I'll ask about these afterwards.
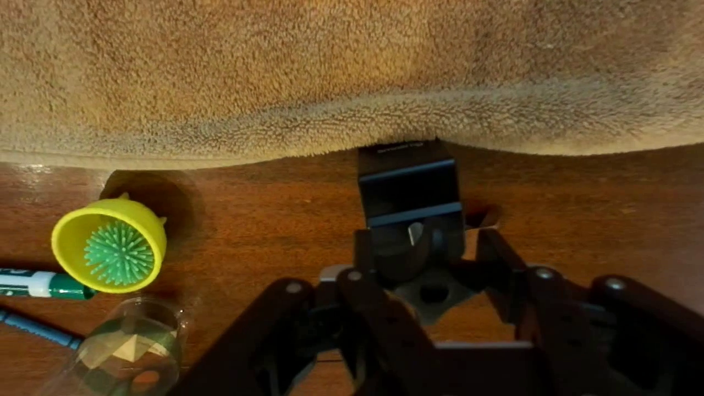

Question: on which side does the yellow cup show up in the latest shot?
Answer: left

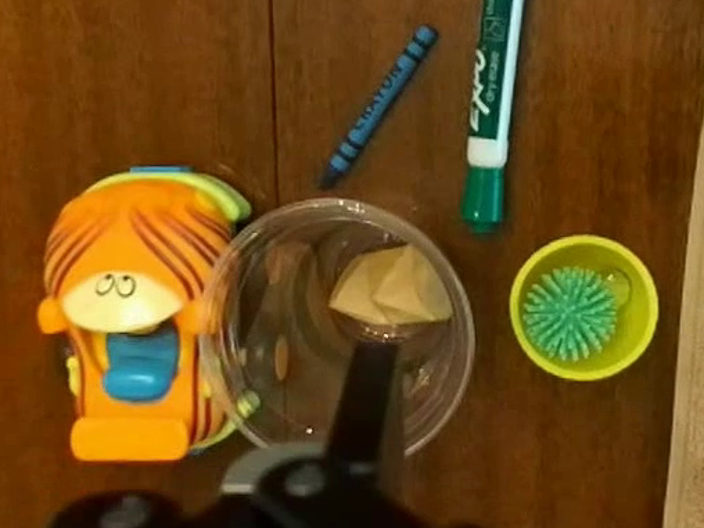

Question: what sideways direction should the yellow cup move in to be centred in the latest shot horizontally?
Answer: left

